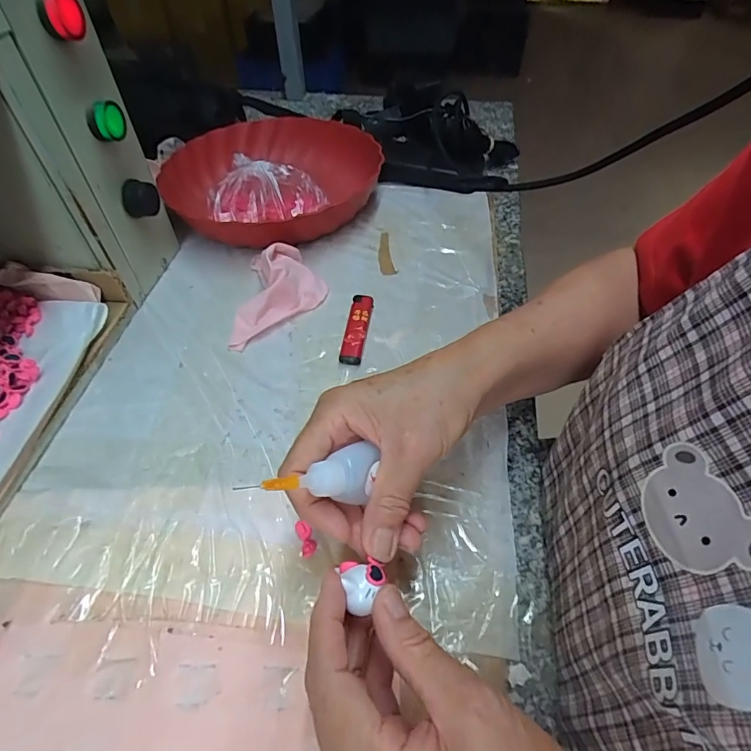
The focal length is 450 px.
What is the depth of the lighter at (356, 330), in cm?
39.4
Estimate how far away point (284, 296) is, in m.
0.393
